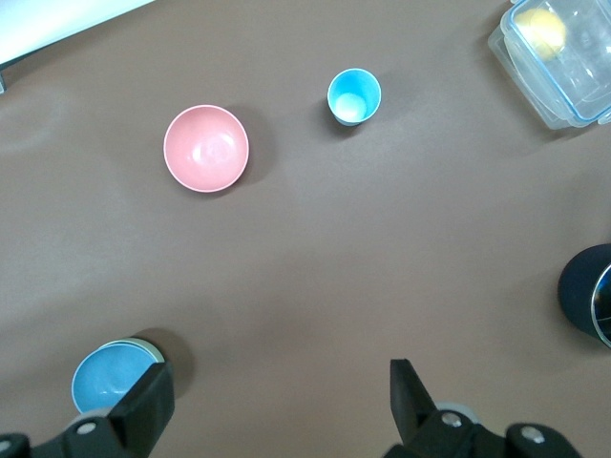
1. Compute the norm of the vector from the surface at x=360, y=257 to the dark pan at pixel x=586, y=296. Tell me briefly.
It comes to 13.4 inches.
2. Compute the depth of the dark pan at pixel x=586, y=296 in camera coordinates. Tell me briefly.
I'd estimate 21.5 inches.
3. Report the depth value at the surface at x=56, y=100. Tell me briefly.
24.7 inches from the camera.
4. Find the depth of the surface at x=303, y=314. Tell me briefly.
Close to 25.2 inches.
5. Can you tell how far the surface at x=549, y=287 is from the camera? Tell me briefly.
I'd estimate 24.3 inches.
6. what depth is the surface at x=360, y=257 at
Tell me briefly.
Close to 24.7 inches.
